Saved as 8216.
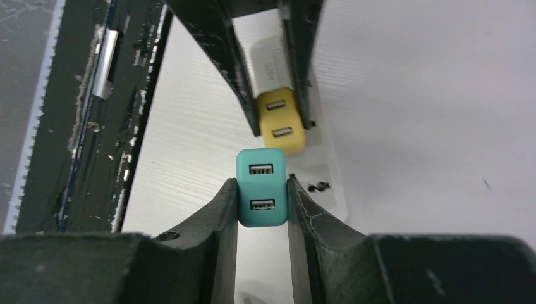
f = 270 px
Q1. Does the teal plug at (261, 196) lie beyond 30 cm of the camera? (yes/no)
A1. no

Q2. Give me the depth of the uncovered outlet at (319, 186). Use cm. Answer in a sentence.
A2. From the viewpoint of this photo, the uncovered outlet at (319, 186) is 24.0 cm away.

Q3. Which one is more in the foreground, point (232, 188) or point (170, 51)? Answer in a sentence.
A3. In this photo, of point (232, 188) and point (170, 51), the one closer to the camera is point (232, 188).

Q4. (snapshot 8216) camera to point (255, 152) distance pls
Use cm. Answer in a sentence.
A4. The camera is separated from point (255, 152) by 14.0 cm.

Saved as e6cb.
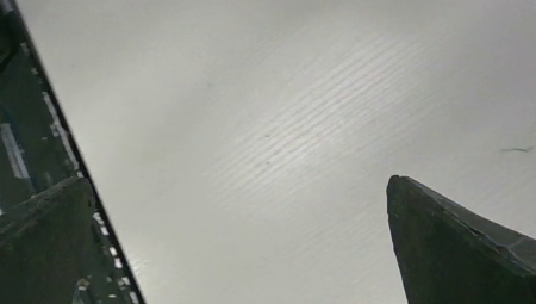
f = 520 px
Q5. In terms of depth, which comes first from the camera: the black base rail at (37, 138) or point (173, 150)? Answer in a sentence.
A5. Looking at the black base rail at (37, 138) and point (173, 150), the camera sits closer to point (173, 150).

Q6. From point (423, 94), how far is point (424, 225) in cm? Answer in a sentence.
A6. The distance from point (423, 94) to point (424, 225) is 24.6 cm.

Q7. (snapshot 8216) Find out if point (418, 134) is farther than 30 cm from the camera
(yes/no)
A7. no

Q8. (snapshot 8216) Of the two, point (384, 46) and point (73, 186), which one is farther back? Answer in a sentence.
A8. Of the two, point (384, 46) and point (73, 186), the farther is point (73, 186).

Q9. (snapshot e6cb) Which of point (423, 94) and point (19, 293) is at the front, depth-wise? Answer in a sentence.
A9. Point (423, 94) and point (19, 293) differ in depth, and the closer of them is point (19, 293).

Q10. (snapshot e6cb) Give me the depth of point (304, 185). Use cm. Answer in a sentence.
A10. Point (304, 185) has a depth from the camera of 38.4 cm.

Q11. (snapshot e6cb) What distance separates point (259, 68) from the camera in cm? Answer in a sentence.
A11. The distance from the camera to point (259, 68) is 40.8 cm.

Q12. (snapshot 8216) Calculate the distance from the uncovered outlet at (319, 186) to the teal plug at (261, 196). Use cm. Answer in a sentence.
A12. The distance of the uncovered outlet at (319, 186) from the teal plug at (261, 196) is about 11.5 cm.

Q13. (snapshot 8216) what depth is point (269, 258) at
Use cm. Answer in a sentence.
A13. The photo places point (269, 258) at a depth of 24.6 cm.

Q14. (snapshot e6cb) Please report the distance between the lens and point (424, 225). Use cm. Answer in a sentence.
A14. Point (424, 225) appears at a camera distance of 12.2 cm.

